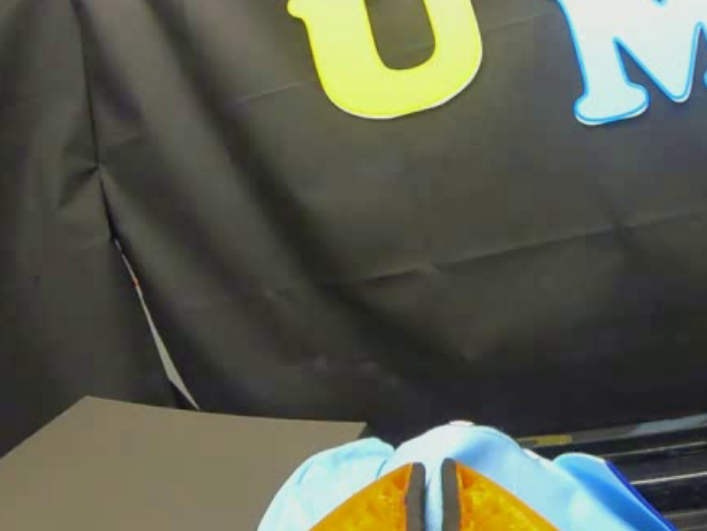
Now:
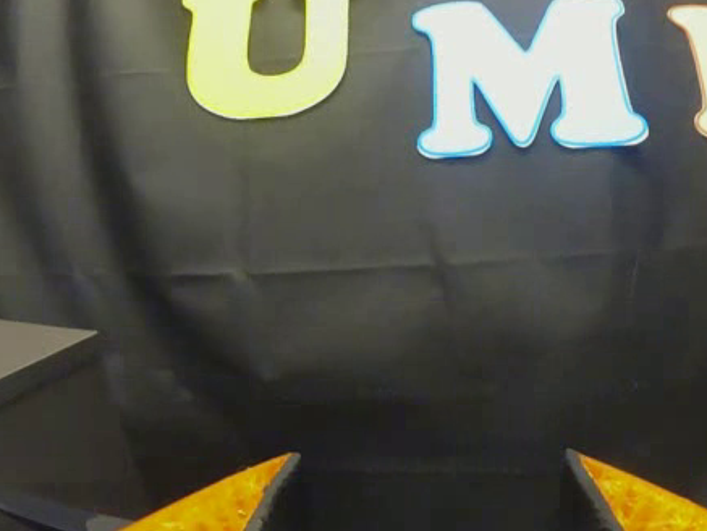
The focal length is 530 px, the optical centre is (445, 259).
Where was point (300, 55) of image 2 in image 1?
[431, 42]
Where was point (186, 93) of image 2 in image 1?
[327, 101]
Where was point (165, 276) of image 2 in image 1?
[356, 281]
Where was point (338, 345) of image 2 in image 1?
[540, 317]
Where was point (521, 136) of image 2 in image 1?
[677, 91]
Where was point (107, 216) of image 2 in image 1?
[285, 231]
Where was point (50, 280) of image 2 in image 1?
[243, 304]
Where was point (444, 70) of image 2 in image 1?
[583, 32]
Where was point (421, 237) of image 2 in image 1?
[601, 206]
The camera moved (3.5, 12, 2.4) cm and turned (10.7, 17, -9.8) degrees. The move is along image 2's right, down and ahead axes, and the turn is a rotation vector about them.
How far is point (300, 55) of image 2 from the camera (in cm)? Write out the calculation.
Match in image 1: (431, 42)
Lens distortion: too large to triangulate
Estimated depth ≈ 80.7 cm
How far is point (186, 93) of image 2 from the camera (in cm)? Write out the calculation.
Match in image 1: (327, 101)
Lens distortion: too large to triangulate
Estimated depth ≈ 79.6 cm
